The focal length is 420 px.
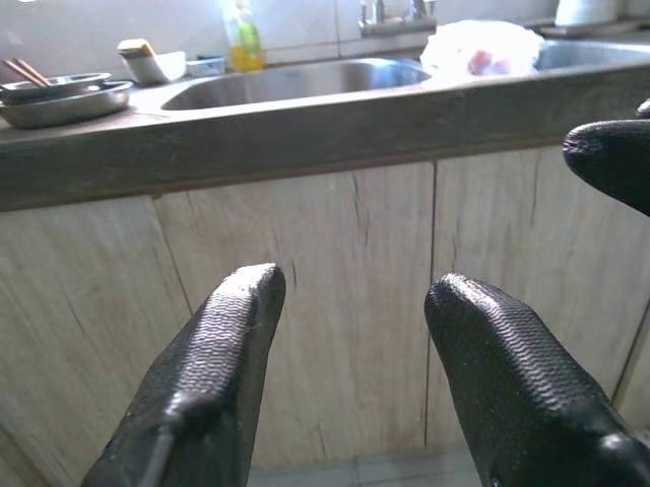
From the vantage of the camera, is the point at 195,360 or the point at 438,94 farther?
the point at 438,94

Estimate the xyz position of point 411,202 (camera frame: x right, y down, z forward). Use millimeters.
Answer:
(115, -53, 573)

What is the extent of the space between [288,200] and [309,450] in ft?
1.89

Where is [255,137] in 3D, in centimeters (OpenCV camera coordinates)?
(-8.8, -12.5, 50.2)

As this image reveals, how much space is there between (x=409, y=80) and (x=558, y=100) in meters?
0.32

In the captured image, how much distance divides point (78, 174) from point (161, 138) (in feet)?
0.39

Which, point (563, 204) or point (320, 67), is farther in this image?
point (320, 67)

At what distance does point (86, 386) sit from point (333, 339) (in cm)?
44.3

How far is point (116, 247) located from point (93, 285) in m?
0.08

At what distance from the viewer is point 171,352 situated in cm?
6.5

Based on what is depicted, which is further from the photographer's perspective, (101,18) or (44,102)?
(101,18)

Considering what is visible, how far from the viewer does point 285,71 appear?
91.8cm

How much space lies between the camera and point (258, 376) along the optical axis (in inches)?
2.94

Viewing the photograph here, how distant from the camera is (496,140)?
0.53 meters

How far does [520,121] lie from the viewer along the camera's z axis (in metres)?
0.52

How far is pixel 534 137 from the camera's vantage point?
53.0cm

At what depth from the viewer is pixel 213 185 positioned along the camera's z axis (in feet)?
1.77

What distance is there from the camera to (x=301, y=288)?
636mm

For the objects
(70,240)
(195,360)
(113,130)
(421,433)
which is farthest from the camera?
(421,433)

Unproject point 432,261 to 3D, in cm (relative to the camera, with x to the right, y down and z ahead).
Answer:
(15.6, 3.1, 62.4)

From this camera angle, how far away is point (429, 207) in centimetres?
57.9

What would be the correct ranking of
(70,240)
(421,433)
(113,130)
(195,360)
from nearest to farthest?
(195,360)
(113,130)
(70,240)
(421,433)

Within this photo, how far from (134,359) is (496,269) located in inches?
24.00
